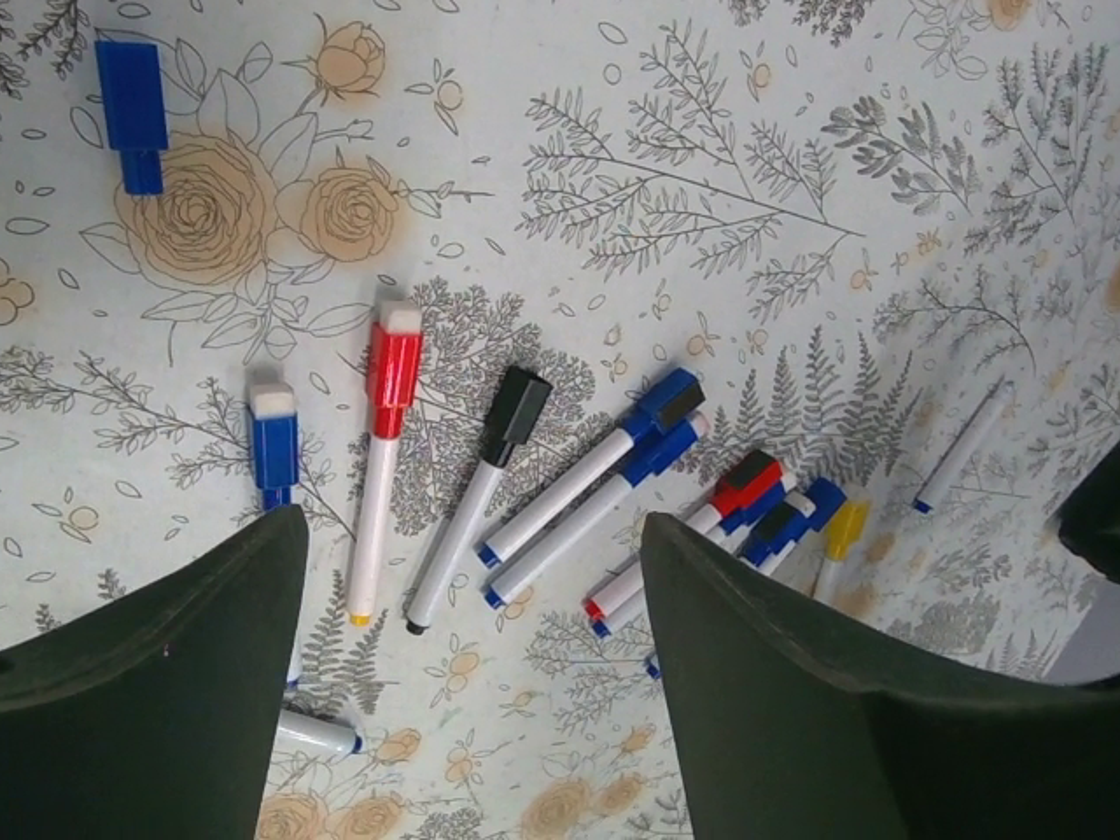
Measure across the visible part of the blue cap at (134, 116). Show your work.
Physical span ≈ 1.2 cm
Edges: (105, 120), (162, 113)
Span in pixels = √((162 - 105)² + (120 - 113)²) = 57 px
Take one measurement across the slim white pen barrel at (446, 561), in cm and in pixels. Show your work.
Physical span ≈ 6.6 cm
Edges: (416, 623), (494, 466)
Span in pixels = √((494 - 416)² + (623 - 466)²) = 175 px
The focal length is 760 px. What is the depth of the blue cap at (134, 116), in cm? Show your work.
Distance = focal length × physical span / span in pixels = 760 × 1.2 / 57 = 16.0 cm
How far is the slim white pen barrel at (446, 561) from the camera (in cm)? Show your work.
Distance = focal length × physical span / span in pixels = 760 × 6.6 / 175 = 28.7 cm
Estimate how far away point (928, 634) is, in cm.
49.0
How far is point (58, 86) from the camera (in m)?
0.171
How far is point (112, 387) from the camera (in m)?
0.202
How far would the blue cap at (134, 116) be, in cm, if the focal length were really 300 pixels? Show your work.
Distance = focal length × physical span / span in pixels = 300 × 1.2 / 57 = 6.3 cm
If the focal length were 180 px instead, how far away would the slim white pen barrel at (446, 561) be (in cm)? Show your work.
Distance = focal length × physical span / span in pixels = 180 × 6.6 / 175 = 6.8 cm
